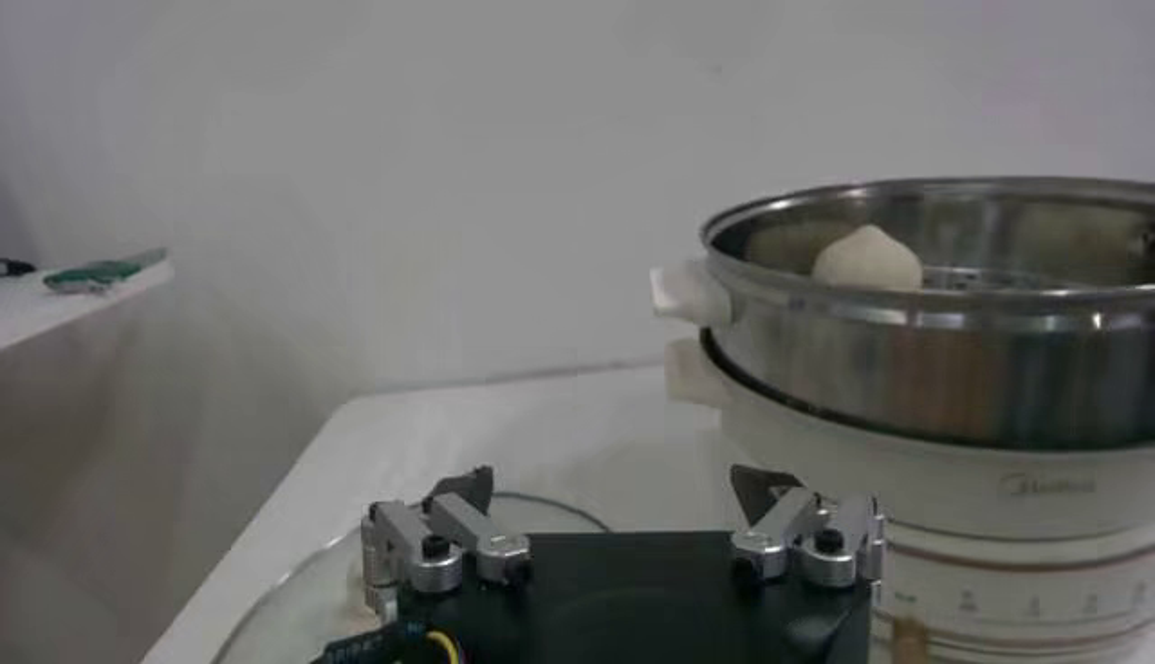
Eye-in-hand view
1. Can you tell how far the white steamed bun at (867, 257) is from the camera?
423 millimetres
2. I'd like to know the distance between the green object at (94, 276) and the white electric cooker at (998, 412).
645 millimetres
